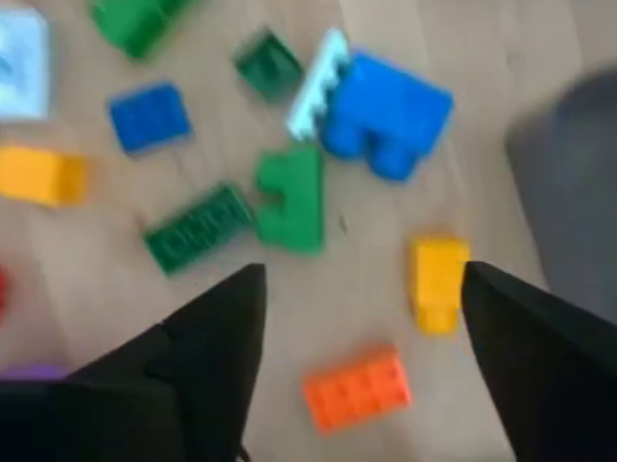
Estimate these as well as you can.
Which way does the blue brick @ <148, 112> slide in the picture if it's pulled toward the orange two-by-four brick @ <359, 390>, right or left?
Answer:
right
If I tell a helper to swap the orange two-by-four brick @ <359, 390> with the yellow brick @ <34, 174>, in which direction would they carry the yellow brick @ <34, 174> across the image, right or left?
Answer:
right
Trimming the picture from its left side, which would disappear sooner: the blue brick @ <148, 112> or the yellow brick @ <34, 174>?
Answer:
the yellow brick
